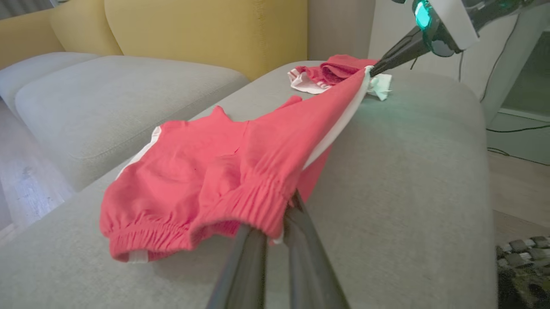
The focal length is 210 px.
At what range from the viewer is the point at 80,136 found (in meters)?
0.47

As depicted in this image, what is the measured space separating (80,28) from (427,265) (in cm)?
210.6

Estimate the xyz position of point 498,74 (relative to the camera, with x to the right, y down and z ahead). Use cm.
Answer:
(89.4, -36.1, 79.4)

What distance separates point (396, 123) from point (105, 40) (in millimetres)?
1690

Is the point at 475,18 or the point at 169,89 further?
the point at 169,89

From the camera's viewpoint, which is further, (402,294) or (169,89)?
(169,89)

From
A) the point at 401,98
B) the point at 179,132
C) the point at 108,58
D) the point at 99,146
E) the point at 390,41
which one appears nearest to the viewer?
the point at 179,132

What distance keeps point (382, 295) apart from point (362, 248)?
39 millimetres

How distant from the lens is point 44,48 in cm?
169.3

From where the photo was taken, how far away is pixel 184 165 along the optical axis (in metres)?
0.27

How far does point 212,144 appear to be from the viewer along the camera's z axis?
30.2cm

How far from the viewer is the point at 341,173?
0.25 metres

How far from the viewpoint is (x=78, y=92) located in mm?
672

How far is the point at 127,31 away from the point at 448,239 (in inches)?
59.63

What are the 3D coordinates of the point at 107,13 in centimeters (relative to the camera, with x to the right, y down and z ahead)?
(-92.9, -83.7, 110.5)

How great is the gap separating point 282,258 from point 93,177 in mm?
475

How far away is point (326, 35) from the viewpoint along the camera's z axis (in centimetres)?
82.6

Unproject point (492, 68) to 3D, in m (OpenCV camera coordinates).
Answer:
(0.882, -0.392, 0.806)

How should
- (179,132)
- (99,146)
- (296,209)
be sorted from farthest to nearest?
(99,146) → (179,132) → (296,209)

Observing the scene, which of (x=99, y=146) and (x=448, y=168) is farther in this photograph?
(x=99, y=146)

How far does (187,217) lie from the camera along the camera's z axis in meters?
0.17

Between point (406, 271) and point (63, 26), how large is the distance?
248.1cm

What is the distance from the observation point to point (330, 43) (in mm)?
837
